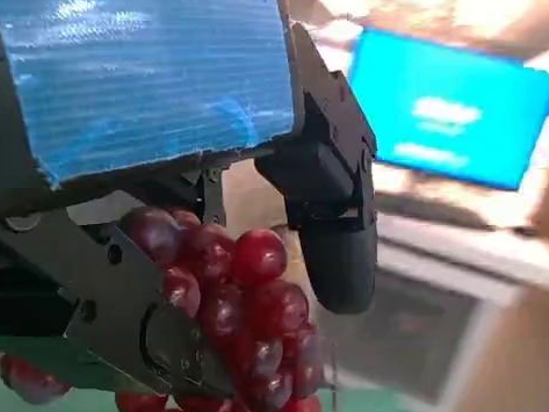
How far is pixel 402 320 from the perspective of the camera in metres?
1.48

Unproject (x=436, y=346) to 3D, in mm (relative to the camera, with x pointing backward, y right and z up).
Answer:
(-1476, 545, -471)

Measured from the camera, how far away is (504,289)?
43.73 inches

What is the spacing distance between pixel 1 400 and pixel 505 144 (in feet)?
4.07

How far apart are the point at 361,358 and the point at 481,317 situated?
1.371ft

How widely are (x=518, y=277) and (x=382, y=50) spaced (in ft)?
2.27

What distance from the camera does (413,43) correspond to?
120.2 centimetres

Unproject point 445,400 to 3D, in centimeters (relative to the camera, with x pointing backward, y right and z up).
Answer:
(-149.2, 58.4, -66.8)

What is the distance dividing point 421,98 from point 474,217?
0.38 meters

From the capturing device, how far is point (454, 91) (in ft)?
3.97

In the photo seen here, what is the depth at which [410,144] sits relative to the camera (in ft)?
4.13

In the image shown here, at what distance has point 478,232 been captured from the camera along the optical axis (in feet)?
4.03

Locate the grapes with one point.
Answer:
(233,377)

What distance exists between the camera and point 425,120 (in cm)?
123.7

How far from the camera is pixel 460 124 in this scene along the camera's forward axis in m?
1.23

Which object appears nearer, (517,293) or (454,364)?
(517,293)

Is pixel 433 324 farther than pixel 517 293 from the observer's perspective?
Yes
